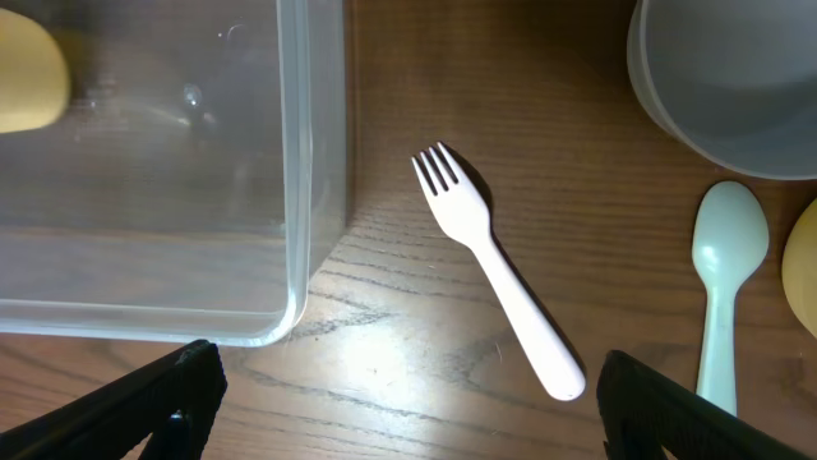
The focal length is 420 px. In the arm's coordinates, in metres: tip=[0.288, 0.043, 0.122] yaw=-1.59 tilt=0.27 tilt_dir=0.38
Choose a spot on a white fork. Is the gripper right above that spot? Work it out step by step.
White fork: at (457, 205)
Spot straight below the gripper: (432, 247)
Offset right in the image ~ 0.014 m
Offset up in the image ~ 0.024 m
Image right, in the arm's axes = (cos(yaw), sin(yaw)) = (cos(-1.59), sin(-1.59)) = (-0.019, -1.000)
Image up, in the arm's axes = (-sin(yaw), cos(yaw)) = (1.000, -0.019)
Move = offset right * image right + offset up * image up = 0.014 * (-0.019, -1.000) + 0.024 * (1.000, -0.019) = (0.024, -0.014) m
Target = tip + move = (0.288, 0.043) + (0.024, -0.014) = (0.312, 0.029) m
Distance to move = sqrt(0.024**2 + (-0.014)**2) = 0.028 m
Lined up (within 0.02 m)? 0.028 >= 0.02, so no
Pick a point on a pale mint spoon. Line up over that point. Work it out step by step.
Pale mint spoon: at (730, 240)
Spot straight below the gripper: (432, 247)
Offset right in the image ~ 0.146 m
Offset up in the image ~ 0.010 m
Image right, in the arm's axes = (cos(yaw), sin(yaw)) = (cos(-1.59), sin(-1.59)) = (-0.019, -1.000)
Image up, in the arm's axes = (-sin(yaw), cos(yaw)) = (1.000, -0.019)
Move = offset right * image right + offset up * image up = 0.146 * (-0.019, -1.000) + 0.010 * (1.000, -0.019) = (0.007, -0.146) m
Target = tip + move = (0.288, 0.043) + (0.007, -0.146) = (0.295, -0.103) m
Distance to move = sqrt(0.007**2 + (-0.146)**2) = 0.146 m
Already lined up (within 0.02 m)? 0.146 >= 0.02, so no
